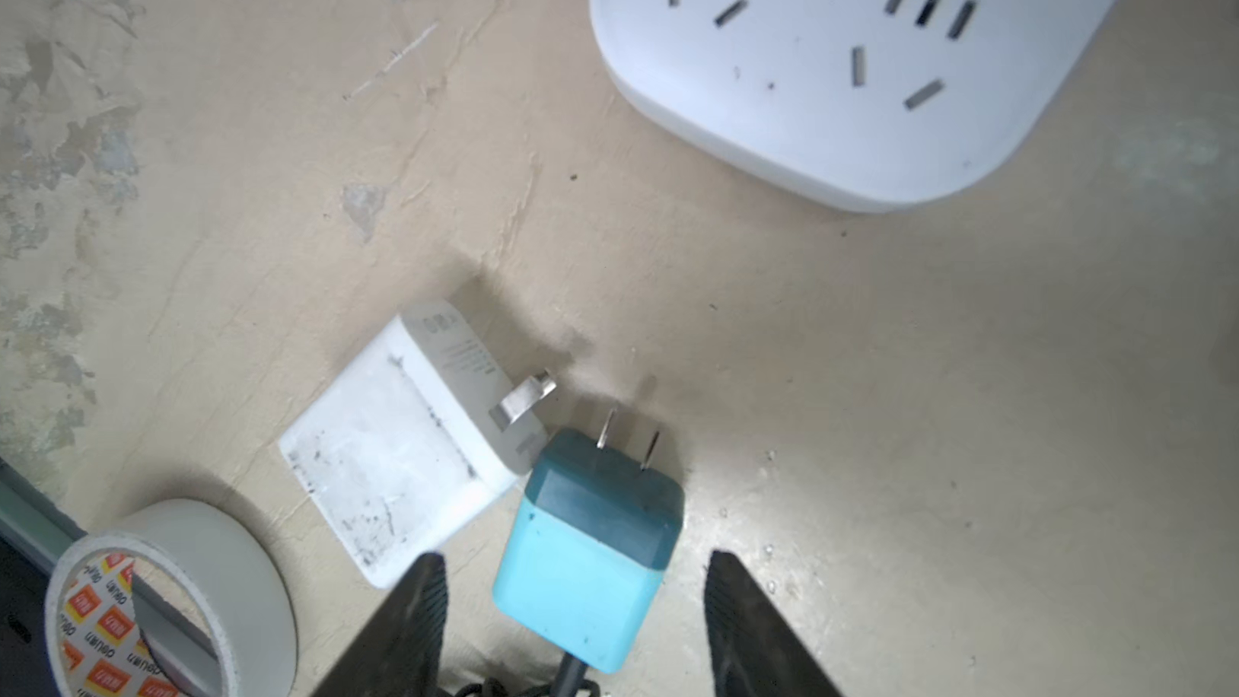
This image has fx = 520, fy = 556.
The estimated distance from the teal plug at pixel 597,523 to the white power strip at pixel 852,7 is 5 inches.
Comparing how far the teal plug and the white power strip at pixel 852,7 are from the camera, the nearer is the white power strip.
